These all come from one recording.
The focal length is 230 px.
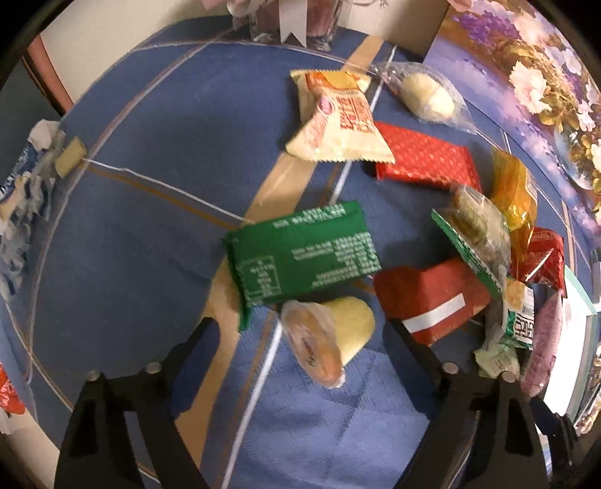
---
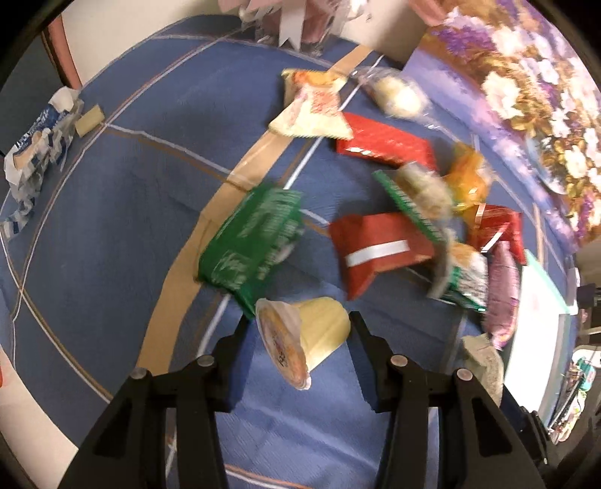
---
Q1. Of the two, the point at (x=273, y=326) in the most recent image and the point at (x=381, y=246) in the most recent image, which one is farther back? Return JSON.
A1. {"value": "point at (x=381, y=246) in the most recent image"}

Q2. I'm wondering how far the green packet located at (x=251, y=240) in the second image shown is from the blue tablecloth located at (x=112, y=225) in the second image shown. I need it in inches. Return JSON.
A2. {"value_in": 5.0}

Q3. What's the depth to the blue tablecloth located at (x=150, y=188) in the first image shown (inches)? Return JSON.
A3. {"value_in": 5.4}

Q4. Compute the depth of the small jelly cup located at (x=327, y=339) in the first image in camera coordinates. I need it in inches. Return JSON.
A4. {"value_in": 3.4}

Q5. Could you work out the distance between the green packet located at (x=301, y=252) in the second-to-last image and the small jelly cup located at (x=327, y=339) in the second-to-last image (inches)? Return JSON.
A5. {"value_in": 1.7}

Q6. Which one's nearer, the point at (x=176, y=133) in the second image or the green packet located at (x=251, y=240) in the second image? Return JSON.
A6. {"value": "green packet located at (x=251, y=240) in the second image"}

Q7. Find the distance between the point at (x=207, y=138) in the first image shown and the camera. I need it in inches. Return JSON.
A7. {"value_in": 5.9}

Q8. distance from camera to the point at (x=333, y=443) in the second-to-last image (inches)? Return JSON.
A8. {"value_in": 4.3}

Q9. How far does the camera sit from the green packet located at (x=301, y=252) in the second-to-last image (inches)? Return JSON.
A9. {"value_in": 4.3}

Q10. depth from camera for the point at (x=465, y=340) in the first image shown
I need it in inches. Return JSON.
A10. {"value_in": 5.1}

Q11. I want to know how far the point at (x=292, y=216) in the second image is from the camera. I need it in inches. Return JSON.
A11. {"value_in": 5.6}

